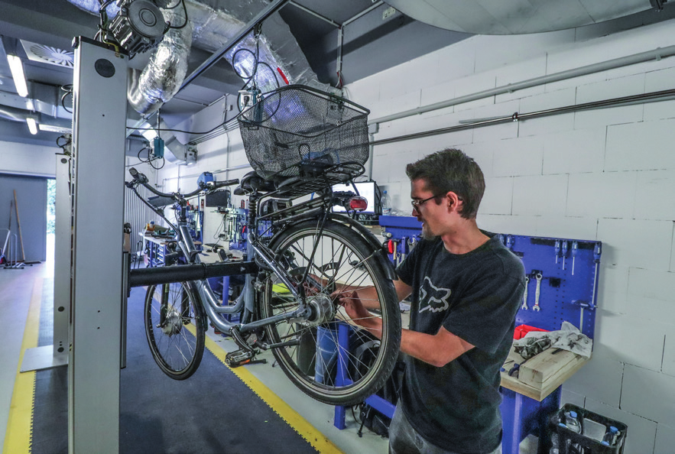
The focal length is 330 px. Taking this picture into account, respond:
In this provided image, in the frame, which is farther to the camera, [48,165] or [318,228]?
[48,165]

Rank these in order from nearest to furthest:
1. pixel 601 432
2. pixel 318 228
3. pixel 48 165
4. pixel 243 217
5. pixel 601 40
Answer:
pixel 318 228, pixel 601 432, pixel 601 40, pixel 243 217, pixel 48 165

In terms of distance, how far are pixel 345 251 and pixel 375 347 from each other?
930mm

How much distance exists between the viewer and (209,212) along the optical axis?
6262mm

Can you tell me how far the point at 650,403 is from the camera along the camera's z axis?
174 cm

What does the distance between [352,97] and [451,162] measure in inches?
104

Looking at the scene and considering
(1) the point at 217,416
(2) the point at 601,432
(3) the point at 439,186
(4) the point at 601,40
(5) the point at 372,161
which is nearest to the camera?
(3) the point at 439,186

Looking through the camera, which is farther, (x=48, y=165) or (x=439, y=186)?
(x=48, y=165)

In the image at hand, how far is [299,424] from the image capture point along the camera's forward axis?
2.25 metres

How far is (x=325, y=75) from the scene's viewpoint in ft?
11.7

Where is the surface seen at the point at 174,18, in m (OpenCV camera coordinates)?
(-1.24, -1.59, 2.52)

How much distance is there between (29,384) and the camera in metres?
2.64

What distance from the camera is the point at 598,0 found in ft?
4.99

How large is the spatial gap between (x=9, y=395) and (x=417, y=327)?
125 inches

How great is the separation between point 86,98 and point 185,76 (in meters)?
2.58

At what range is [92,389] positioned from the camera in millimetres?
1092

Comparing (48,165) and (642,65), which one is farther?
(48,165)

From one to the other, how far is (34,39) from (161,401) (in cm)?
328

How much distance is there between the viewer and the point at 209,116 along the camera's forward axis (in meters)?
5.96

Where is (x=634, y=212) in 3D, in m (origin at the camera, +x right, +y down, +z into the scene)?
(1.61, -0.08, 1.78)

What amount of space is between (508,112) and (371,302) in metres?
1.68

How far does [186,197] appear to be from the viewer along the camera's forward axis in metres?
2.16

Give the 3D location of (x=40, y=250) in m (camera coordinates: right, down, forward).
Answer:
(-7.41, 0.58, 8.23)
